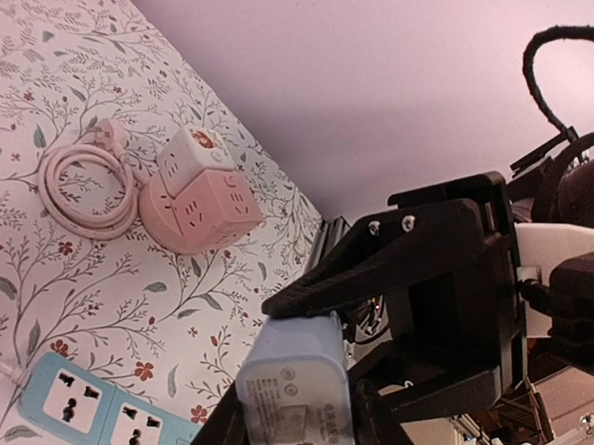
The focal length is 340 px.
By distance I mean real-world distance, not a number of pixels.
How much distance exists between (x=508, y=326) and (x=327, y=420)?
0.294ft

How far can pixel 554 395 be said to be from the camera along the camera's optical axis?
2428mm

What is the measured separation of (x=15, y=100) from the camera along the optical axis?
0.834ft

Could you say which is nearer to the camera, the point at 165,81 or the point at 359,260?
the point at 359,260

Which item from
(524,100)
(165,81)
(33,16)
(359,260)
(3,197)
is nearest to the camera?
(359,260)

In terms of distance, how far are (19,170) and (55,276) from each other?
107 mm

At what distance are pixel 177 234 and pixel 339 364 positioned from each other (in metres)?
0.28

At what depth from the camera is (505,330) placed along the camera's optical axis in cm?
11.5

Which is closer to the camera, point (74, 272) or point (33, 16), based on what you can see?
point (74, 272)

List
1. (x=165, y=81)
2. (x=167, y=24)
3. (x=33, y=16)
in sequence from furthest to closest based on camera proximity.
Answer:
(x=167, y=24) → (x=165, y=81) → (x=33, y=16)

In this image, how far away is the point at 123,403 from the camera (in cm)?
19.1

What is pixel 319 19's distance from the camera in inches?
21.98

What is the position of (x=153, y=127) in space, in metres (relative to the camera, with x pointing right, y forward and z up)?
(-0.193, 0.417, 0.127)

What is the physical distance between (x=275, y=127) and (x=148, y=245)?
434 mm

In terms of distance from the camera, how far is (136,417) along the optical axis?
19.2 cm

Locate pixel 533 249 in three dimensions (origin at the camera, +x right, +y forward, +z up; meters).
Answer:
(0.099, 0.119, -0.012)

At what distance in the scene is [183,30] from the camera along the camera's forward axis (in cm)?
61.4

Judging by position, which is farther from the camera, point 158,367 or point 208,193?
point 208,193

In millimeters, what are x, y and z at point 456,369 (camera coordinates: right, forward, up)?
(64, 118, -59)

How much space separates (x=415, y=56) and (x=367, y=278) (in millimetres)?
588

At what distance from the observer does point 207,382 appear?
0.29 metres

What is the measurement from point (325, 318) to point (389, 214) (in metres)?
0.06

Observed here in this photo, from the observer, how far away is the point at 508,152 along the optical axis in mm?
595
